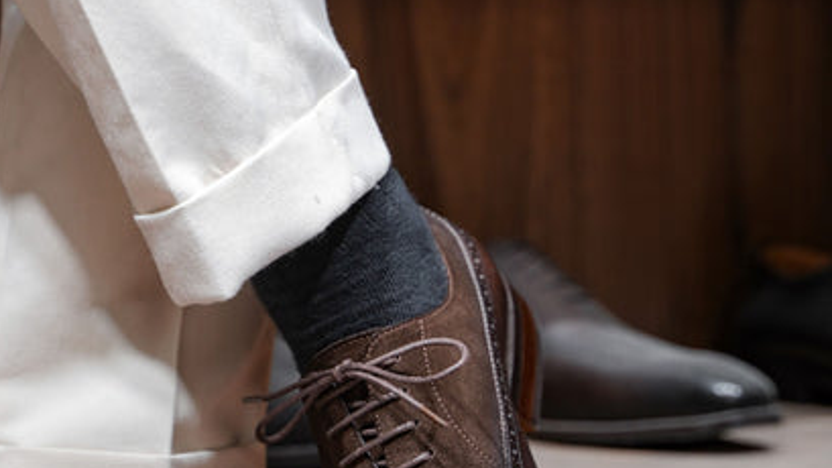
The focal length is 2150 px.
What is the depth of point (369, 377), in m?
0.964
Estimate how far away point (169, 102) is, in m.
0.912
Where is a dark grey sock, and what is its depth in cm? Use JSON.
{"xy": [357, 273], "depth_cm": 97.3}
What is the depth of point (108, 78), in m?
0.917
